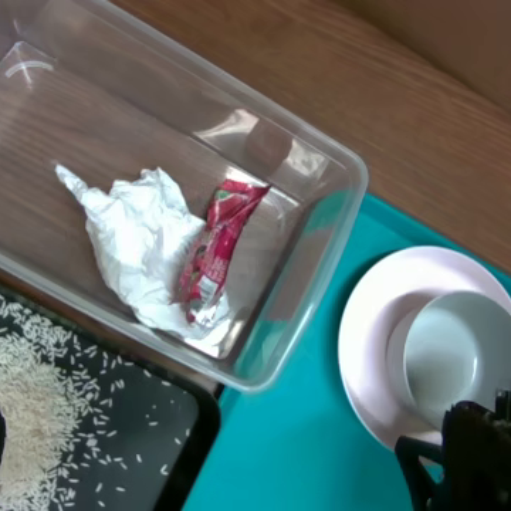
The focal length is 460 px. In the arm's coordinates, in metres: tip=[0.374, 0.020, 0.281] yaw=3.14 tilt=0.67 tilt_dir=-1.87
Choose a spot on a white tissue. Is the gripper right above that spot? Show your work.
White tissue: pixel (144, 229)
Spot straight below the gripper: (145, 362)
Offset right in the picture ≈ -0.007 m
Offset up in the picture ≈ 0.100 m
Picture right, in the arm's axes = (cos(yaw), sin(yaw)) = (cos(3.14), sin(3.14)) = (-1.000, 0.002)
Picture up, in the arm's axes = (-sin(yaw), cos(yaw)) = (-0.002, -1.000)
Move = offset right · picture right + offset up · picture up = -0.007 · (-1.000, 0.002) + 0.100 · (-0.002, -1.000) = (0.007, -0.100) m
Goal = tip + move = (0.374, 0.020) + (0.007, -0.100) = (0.381, -0.080) m
Distance to move = √(0.007² + (-0.100)²) = 0.100 m
Lined up (within 0.02 m)? 0.100 ≥ 0.02, so no
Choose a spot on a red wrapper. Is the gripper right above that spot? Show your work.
Red wrapper: pixel (239, 196)
Spot straight below the gripper: (145, 362)
Offset right in the picture ≈ 0.072 m
Offset up in the picture ≈ 0.138 m
Picture right, in the arm's axes = (cos(yaw), sin(yaw)) = (cos(3.14), sin(3.14)) = (-1.000, 0.002)
Picture up, in the arm's axes = (-sin(yaw), cos(yaw)) = (-0.002, -1.000)
Move = offset right · picture right + offset up · picture up = 0.072 · (-1.000, 0.002) + 0.138 · (-0.002, -1.000) = (-0.072, -0.138) m
Goal = tip + move = (0.374, 0.020) + (-0.072, -0.138) = (0.302, -0.118) m
Distance to move = √((-0.072)² + (-0.138)²) = 0.156 m
Lined up (within 0.02 m)? 0.156 ≥ 0.02, so no
